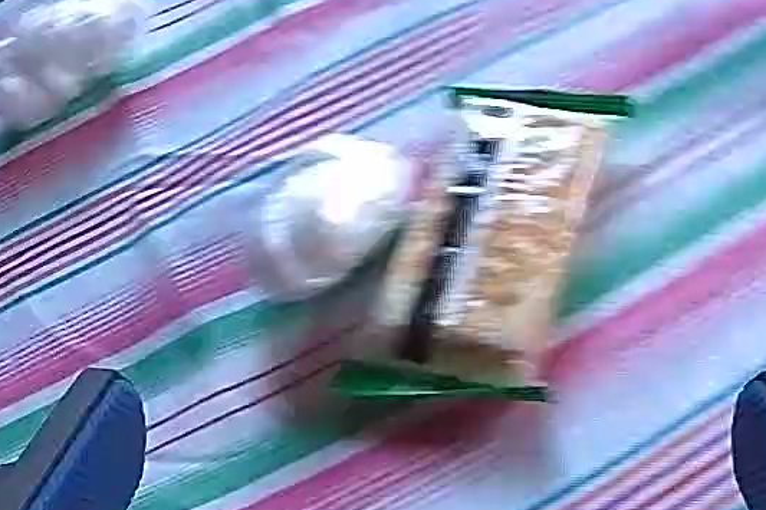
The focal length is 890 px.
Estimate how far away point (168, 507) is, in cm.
23.9
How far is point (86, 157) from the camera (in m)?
0.334
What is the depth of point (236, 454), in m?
0.248
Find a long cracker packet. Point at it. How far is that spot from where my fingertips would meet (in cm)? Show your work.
Where the fingertips would meet: pixel (442, 377), depth ~ 12.9 cm
Long cracker packet: pixel (467, 306), depth ~ 24.4 cm
Ahead = object depth - fingertip depth = 24.4 - 12.9 = 11.5 cm
Right of the fingertips ~ 0.8 cm
Down from the fingertips ~ 1.2 cm
Straight-line distance = sqrt(ahead**2 + right**2 + down**2) = sqrt(11.5**2 + 0.8**2 + 1.2**2) = 11.6 cm
